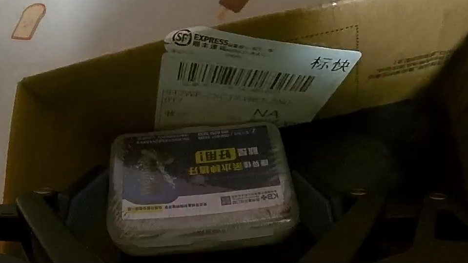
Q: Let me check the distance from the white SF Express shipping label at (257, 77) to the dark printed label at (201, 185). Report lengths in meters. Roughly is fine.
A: About 0.05 meters.
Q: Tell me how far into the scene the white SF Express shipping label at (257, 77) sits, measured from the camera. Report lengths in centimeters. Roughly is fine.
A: Close to 14 centimeters.
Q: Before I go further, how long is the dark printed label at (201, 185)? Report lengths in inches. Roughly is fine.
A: Somewhere around 2 inches.
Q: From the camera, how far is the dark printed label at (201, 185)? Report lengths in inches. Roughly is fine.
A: Its depth is about 5 inches.
